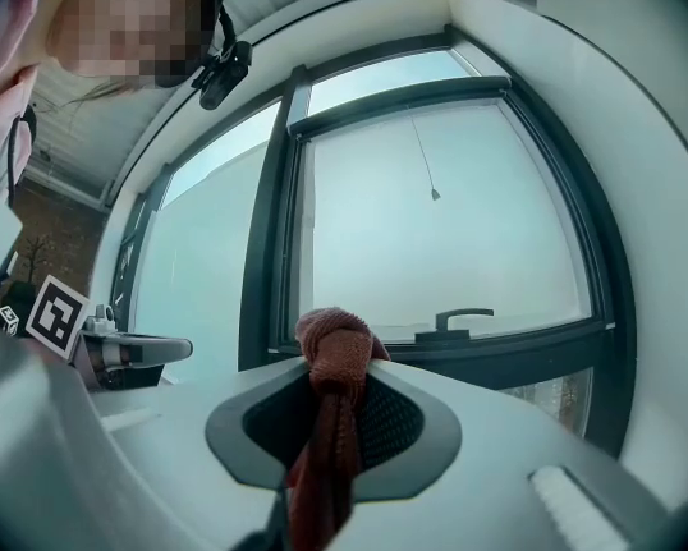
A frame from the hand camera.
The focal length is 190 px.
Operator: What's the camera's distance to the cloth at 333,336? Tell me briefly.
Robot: Somewhere near 9.4 cm.
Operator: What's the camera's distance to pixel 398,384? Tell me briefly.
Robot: Somewhere near 7.1 cm.
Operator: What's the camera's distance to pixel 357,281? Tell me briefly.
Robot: Somewhere near 52.0 cm.
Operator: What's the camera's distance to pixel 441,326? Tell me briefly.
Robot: Somewhere near 39.5 cm.
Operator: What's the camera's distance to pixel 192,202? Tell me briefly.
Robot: Somewhere near 97.8 cm.
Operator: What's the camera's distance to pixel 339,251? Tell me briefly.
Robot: Somewhere near 55.7 cm.
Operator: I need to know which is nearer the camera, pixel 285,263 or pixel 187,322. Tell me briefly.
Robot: Pixel 285,263, by the look of it.
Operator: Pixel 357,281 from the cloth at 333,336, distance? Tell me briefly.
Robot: About 42.8 cm.
